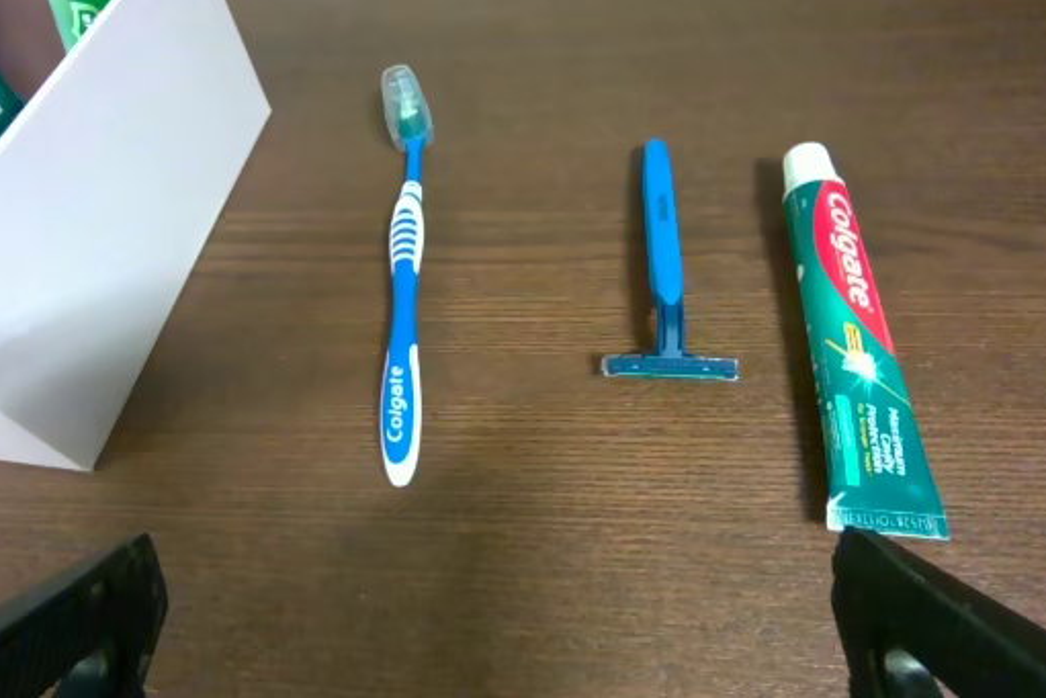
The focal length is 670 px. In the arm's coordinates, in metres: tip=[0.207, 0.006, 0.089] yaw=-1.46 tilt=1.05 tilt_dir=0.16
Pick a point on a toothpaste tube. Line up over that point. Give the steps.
Toothpaste tube: at (856, 351)
Spot straight below the gripper: (513, 676)
Error right in the image: about 0.108 m
Error up in the image: about 0.088 m
Image right, in the arm's axes = (cos(yaw), sin(yaw)) = (cos(-1.46), sin(-1.46)) = (0.111, -0.994)
Image up, in the arm's axes = (-sin(yaw), cos(yaw)) = (0.994, 0.111)
Move = error right * image right + error up * image up = 0.108 * (0.111, -0.994) + 0.088 * (0.994, 0.111) = (0.099, -0.098) m
Goal = tip + move = (0.207, 0.006) + (0.099, -0.098) = (0.306, -0.092) m
Length of the move = sqrt(0.099^2 + (-0.098)^2) = 0.139 m
Lined up before moving (within 0.02 m)? 0.139 >= 0.02, so no
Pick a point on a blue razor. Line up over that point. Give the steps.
Blue razor: at (662, 269)
Spot straight below the gripper: (513, 676)
Error right in the image: about 0.054 m
Error up in the image: about 0.124 m
Image right, in the arm's axes = (cos(yaw), sin(yaw)) = (cos(-1.46), sin(-1.46)) = (0.111, -0.994)
Image up, in the arm's axes = (-sin(yaw), cos(yaw)) = (0.994, 0.111)
Move = error right * image right + error up * image up = 0.054 * (0.111, -0.994) + 0.124 * (0.994, 0.111) = (0.129, -0.040) m
Goal = tip + move = (0.207, 0.006) + (0.129, -0.040) = (0.336, -0.034) m
Length of the move = sqrt(0.129^2 + (-0.040)^2) = 0.135 m
Lined up before moving (within 0.02 m)? 0.135 >= 0.02, so no
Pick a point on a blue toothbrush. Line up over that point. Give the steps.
Blue toothbrush: at (408, 310)
Spot straight below the gripper: (513, 676)
Error right in the image: about -0.035 m
Error up in the image: about 0.116 m
Image right, in the arm's axes = (cos(yaw), sin(yaw)) = (cos(-1.46), sin(-1.46)) = (0.111, -0.994)
Image up, in the arm's axes = (-sin(yaw), cos(yaw)) = (0.994, 0.111)
Move = error right * image right + error up * image up = -0.035 * (0.111, -0.994) + 0.116 * (0.994, 0.111) = (0.111, 0.048) m
Goal = tip + move = (0.207, 0.006) + (0.111, 0.048) = (0.318, 0.054) m
Length of the move = sqrt(0.111^2 + 0.048^2) = 0.121 m
Lined up before moving (within 0.02 m)? 0.121 >= 0.02, so no
